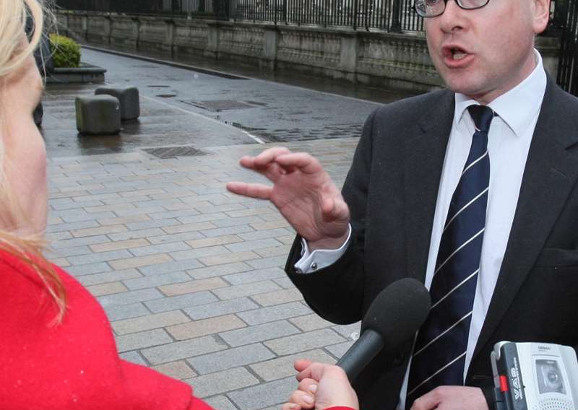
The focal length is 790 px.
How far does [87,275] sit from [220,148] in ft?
17.5

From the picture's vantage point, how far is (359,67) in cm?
2040

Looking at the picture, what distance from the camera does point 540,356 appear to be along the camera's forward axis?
152cm

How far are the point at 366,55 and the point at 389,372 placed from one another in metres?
18.6

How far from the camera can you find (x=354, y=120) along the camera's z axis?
1385cm

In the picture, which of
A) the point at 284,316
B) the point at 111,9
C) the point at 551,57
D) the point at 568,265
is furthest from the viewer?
the point at 111,9

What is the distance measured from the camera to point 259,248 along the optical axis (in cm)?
648

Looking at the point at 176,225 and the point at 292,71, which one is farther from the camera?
the point at 292,71

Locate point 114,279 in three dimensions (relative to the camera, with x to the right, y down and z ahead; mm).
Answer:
(-1251, 542, 5719)

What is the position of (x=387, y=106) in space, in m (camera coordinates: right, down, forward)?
(0.30, -0.30, 2.42)

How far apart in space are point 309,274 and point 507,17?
0.85 m

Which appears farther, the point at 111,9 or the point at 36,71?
the point at 111,9

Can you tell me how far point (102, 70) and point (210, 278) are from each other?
1505 centimetres

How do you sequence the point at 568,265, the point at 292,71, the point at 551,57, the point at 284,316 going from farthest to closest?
the point at 292,71 → the point at 551,57 → the point at 284,316 → the point at 568,265

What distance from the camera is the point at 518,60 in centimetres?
207

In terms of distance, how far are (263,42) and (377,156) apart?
23164mm

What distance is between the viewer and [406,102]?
7.82 ft

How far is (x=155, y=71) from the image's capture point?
23.1 meters

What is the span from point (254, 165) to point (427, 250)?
520mm

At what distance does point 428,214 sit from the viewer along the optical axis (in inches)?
81.3

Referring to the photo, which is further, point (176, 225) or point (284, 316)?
point (176, 225)

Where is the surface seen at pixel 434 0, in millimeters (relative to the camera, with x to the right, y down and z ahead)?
(393, -550, 2136)

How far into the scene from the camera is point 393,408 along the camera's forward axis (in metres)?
1.99
